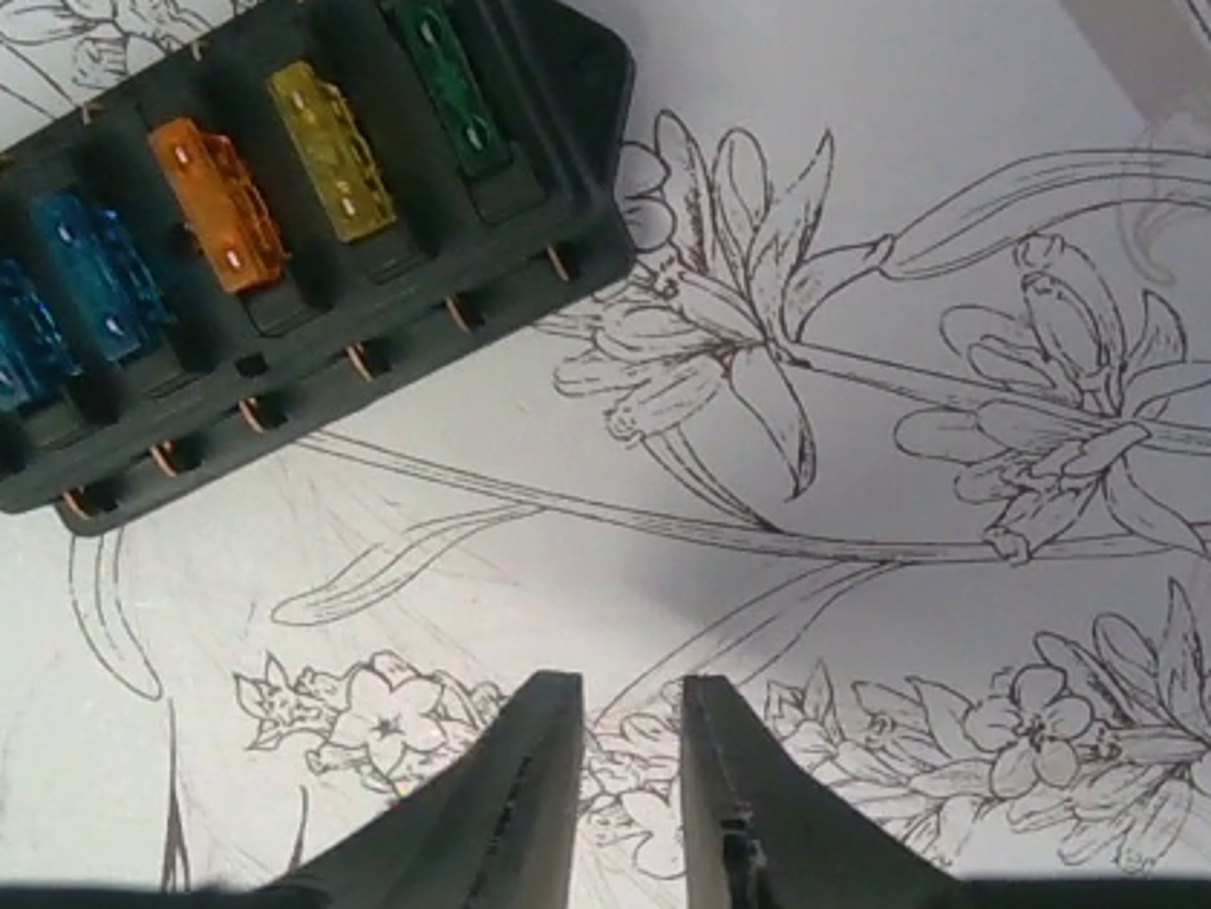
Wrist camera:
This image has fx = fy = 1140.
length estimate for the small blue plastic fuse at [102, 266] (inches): 0.8
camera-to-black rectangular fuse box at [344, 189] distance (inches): 4.9
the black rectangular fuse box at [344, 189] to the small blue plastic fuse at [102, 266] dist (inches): 1.2
